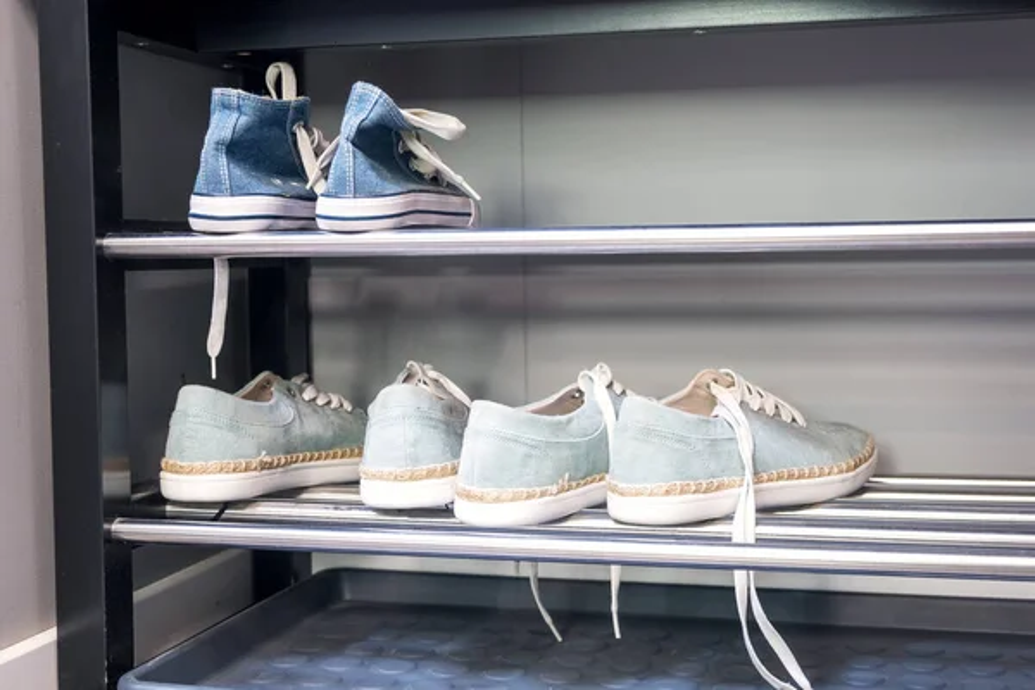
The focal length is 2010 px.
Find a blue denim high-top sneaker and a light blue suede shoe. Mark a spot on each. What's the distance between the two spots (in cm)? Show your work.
Blue denim high-top sneaker: pixel (257, 161), depth ~ 185.0 cm
Light blue suede shoe: pixel (711, 454), depth ~ 174.7 cm
Offset across the image ~ 48.6 cm
Depth offset = 185.0 - 174.7 = 10.3 cm
Distance = sqrt(offset across the image**2 + depth offset**2) = sqrt(48.6**2 + 10.3**2) = 49.7 cm
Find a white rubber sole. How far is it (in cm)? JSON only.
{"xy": [728, 497], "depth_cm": 174.7}
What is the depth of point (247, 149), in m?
1.837
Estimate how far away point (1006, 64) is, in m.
1.955
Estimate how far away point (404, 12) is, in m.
1.891
